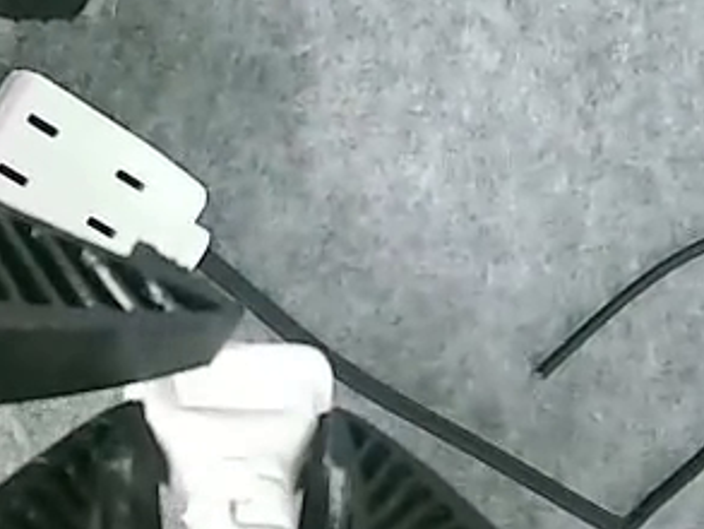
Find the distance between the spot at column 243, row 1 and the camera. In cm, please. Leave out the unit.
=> 25.7
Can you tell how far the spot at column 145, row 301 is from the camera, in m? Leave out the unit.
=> 0.109
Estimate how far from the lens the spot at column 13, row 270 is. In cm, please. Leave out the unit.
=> 10.2
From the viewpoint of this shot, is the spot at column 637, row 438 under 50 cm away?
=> yes
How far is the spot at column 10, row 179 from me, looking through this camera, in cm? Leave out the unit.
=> 22.8
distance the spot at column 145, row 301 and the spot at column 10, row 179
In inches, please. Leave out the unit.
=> 5.2
